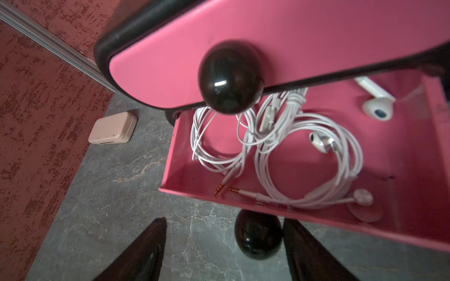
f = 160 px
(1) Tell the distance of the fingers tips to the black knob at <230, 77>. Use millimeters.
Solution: 80
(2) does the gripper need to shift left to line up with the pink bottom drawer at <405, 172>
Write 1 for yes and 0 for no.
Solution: 0
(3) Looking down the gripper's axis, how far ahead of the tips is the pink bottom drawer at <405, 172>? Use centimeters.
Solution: 1.7
